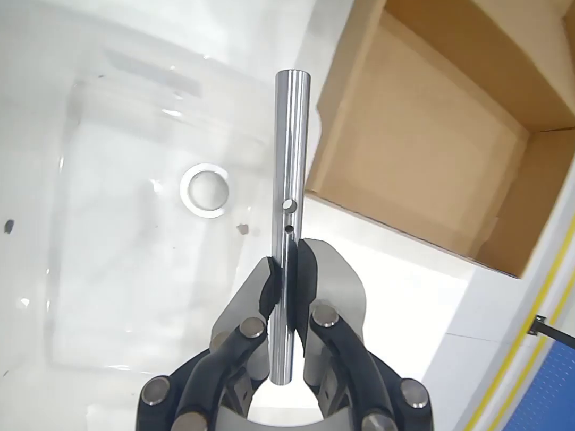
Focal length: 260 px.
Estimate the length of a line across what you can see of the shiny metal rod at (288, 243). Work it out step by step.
Physical span ≈ 14.9 cm
Edges: (285, 385), (293, 70)
Apparent span = sqrt((293 - 285)^2 + (385 - 70)^2) = 315 px
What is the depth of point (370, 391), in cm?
6.3
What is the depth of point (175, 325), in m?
0.279
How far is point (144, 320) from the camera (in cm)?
26.8
